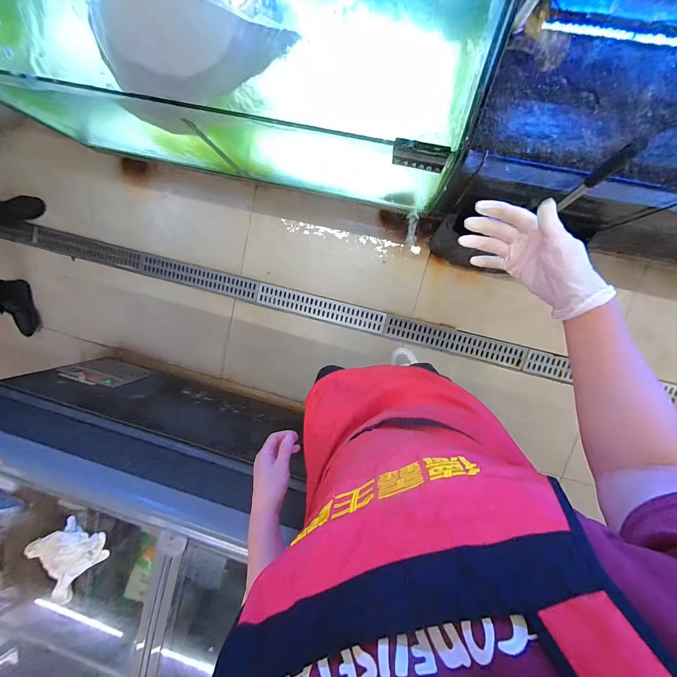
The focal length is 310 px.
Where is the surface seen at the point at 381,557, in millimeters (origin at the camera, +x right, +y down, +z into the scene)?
(30, 156, 219)

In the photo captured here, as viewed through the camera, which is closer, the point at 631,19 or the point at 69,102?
the point at 631,19

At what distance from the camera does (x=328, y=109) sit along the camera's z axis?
2.522 feet

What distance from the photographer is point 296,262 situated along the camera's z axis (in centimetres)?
136.9

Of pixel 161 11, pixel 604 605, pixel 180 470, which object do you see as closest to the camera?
pixel 604 605

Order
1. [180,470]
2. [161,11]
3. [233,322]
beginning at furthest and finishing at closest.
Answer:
[233,322]
[180,470]
[161,11]

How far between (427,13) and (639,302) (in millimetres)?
1195

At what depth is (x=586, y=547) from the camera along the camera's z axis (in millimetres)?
183

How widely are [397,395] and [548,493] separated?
41.6cm

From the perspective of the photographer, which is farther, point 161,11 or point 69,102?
point 69,102

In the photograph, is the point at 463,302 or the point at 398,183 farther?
the point at 463,302

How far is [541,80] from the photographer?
708 millimetres

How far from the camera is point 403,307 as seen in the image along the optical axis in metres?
1.34

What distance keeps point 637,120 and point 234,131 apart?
1031 millimetres

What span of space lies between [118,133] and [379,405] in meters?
1.26

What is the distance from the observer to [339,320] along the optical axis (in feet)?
4.48

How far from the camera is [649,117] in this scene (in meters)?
0.69

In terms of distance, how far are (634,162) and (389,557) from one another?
3.271 ft

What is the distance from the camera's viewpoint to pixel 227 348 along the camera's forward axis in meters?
1.44

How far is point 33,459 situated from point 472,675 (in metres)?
1.06

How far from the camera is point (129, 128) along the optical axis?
0.99m

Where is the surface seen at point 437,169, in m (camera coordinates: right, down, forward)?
(0.227, -0.390, 0.709)

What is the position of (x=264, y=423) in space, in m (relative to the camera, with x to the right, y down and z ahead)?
(-0.297, 0.339, 1.230)
